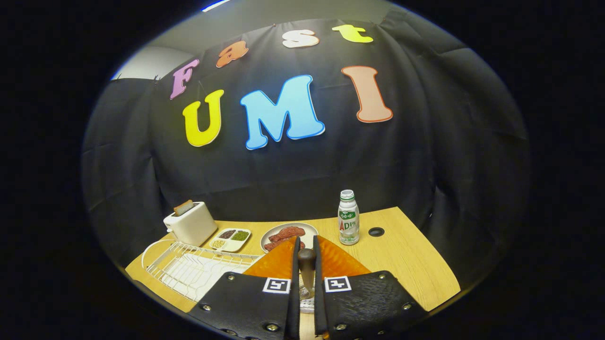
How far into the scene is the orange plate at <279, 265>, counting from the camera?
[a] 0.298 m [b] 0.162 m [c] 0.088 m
[c] 0.088 m
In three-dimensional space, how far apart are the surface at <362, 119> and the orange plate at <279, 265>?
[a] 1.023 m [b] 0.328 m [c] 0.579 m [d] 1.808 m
[c] 0.579 m
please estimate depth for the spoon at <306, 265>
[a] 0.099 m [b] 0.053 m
[a] 0.099 m
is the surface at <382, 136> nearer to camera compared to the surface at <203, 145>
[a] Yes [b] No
[a] Yes
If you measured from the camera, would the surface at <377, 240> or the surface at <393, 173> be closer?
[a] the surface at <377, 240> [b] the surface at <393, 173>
[a] the surface at <377, 240>
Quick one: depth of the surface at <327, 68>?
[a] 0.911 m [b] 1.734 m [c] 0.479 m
[c] 0.479 m
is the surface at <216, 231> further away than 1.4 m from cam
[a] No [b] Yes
[a] No
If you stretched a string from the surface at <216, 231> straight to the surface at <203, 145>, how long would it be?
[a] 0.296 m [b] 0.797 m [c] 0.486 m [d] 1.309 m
[c] 0.486 m
